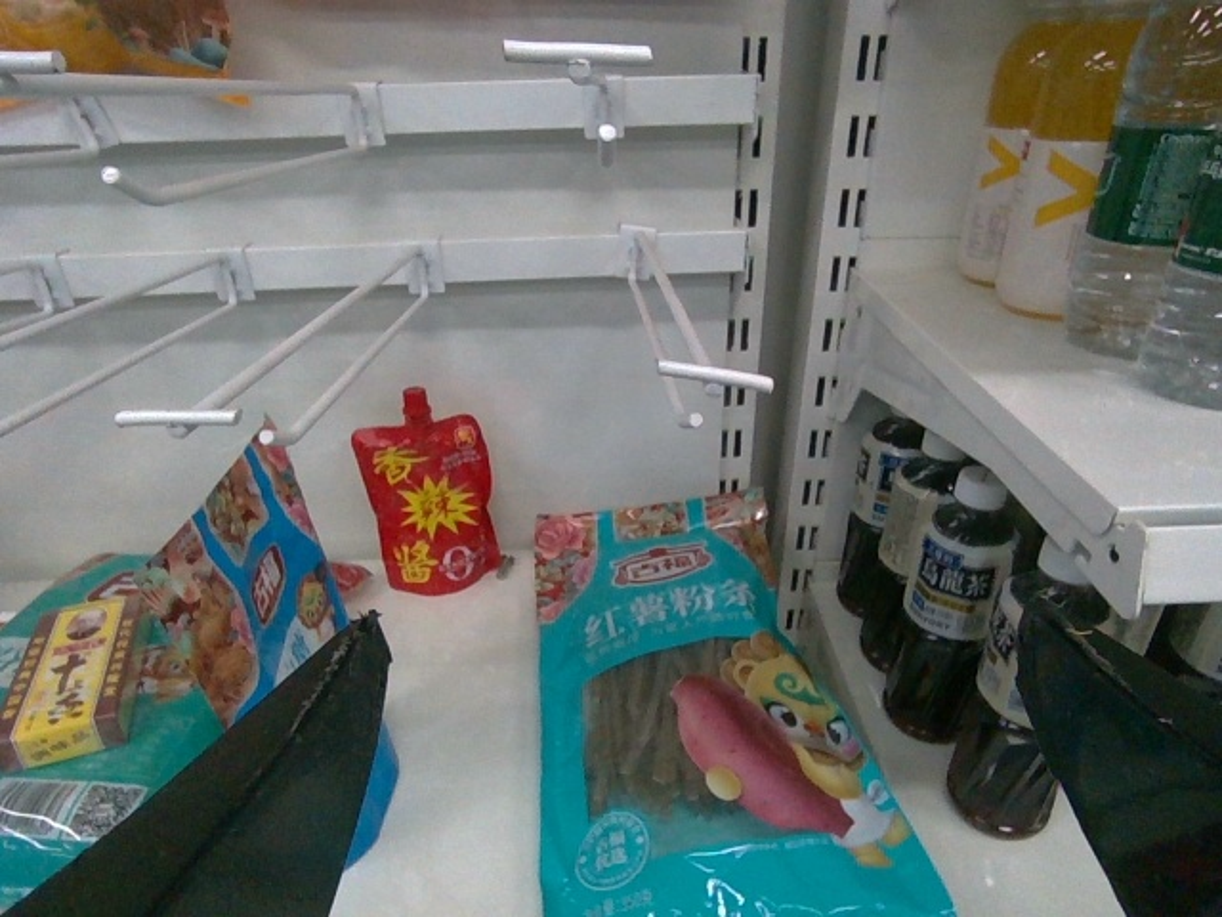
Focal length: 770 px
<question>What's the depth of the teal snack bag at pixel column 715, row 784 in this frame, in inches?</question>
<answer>16.4 in.</answer>
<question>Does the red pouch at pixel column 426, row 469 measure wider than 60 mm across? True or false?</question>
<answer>True.</answer>
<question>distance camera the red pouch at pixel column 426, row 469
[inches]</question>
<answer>23.3 in.</answer>
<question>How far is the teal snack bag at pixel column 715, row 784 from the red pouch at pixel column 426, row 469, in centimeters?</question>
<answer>31.9 cm.</answer>
